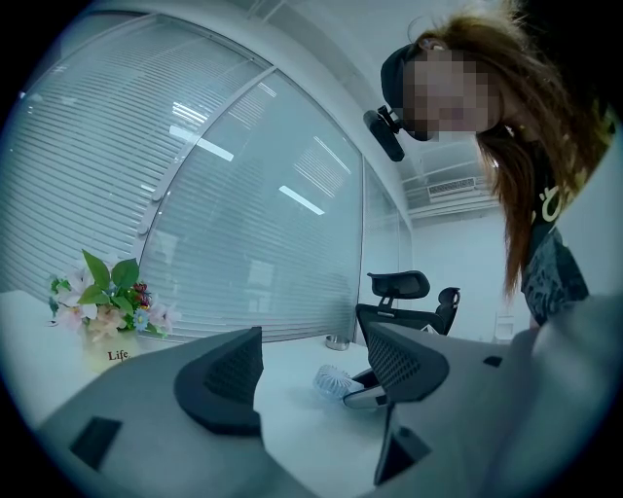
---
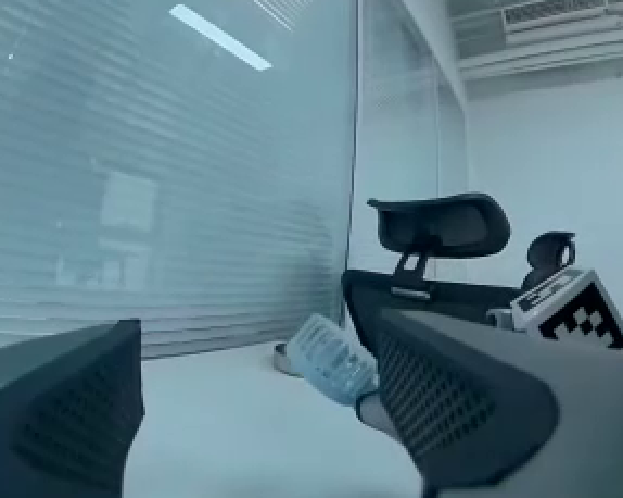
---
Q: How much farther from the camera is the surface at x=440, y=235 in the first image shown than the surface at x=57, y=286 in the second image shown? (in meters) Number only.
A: 2.08
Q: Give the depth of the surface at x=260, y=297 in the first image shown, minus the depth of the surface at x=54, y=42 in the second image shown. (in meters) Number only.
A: 0.20
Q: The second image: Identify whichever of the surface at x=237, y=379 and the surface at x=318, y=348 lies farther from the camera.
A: surface at x=237, y=379
